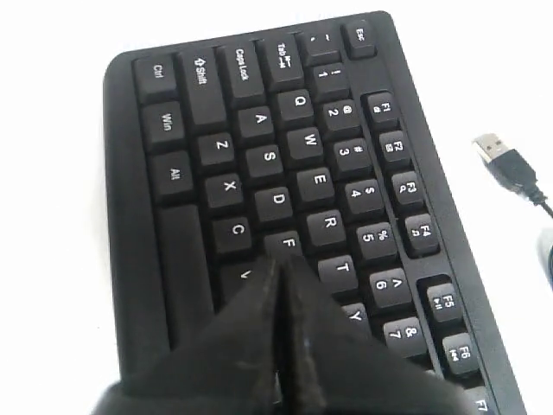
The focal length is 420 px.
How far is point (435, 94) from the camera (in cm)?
22.2
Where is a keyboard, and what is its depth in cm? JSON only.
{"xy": [279, 143], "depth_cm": 18.7}
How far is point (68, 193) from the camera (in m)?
0.195
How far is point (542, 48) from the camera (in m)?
0.233
